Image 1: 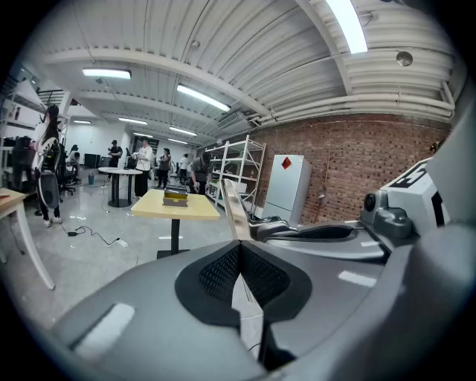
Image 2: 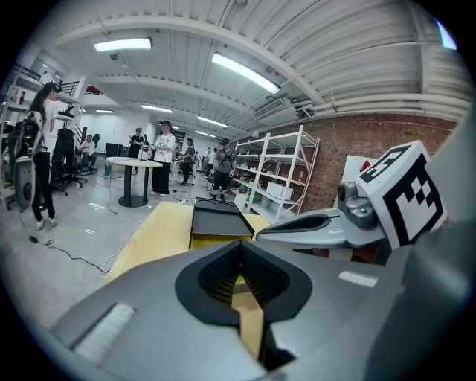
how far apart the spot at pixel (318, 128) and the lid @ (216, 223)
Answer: 5.75 m.
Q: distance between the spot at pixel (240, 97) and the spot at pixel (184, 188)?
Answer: 6.31 m.
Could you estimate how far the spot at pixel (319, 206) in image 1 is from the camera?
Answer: 3.09 m.
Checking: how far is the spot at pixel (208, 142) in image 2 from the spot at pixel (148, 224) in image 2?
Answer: 12.34 m.
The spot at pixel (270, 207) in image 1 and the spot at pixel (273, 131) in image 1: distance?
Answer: 4.18 m.
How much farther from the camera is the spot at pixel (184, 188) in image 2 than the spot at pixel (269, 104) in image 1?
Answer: 1.66 m.
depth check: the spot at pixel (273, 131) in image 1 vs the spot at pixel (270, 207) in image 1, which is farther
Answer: The spot at pixel (273, 131) in image 1.
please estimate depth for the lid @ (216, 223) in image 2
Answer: 0.74 m.
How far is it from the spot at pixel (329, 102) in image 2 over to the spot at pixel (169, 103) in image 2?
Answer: 10.27 m.
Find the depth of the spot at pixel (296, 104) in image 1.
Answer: 4.27 m.
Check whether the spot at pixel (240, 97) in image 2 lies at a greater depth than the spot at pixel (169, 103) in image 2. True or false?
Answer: False.
